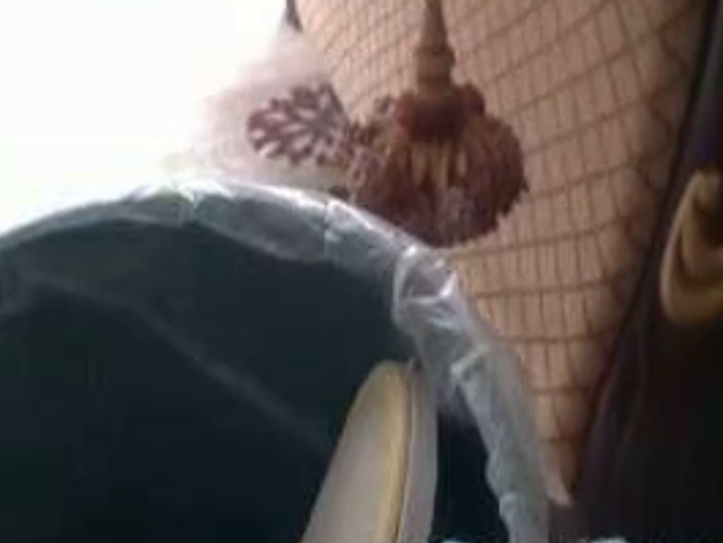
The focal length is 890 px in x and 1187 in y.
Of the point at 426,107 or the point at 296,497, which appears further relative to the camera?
the point at 426,107

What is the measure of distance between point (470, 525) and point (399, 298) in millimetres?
47

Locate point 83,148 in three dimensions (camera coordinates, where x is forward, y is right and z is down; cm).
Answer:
(129.8, -38.0, -12.9)

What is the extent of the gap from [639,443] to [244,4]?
48.11 inches

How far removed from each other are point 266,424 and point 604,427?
399 millimetres

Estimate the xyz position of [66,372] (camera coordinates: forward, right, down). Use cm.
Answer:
(25.4, -7.8, 2.0)

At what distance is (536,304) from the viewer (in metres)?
0.650

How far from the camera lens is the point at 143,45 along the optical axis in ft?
5.092

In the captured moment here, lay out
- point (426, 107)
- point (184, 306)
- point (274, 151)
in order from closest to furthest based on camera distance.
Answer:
point (184, 306) < point (426, 107) < point (274, 151)

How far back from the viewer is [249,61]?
1481 millimetres

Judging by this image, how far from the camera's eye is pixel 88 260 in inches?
9.63

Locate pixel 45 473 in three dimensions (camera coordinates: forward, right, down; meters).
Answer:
(0.259, -0.086, 0.042)

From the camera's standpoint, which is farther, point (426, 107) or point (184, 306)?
point (426, 107)

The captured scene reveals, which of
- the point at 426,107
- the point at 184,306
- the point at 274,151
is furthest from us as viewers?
the point at 274,151

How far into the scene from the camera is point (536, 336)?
64.7cm

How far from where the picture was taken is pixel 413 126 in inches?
17.77

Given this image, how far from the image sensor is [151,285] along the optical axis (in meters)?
0.246

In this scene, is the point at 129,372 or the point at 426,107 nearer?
the point at 129,372

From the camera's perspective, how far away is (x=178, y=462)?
261 millimetres

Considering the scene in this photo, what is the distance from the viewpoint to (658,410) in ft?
1.906

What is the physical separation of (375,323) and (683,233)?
1.220 ft

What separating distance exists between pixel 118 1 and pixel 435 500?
1629 mm

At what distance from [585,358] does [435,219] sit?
20.5 centimetres
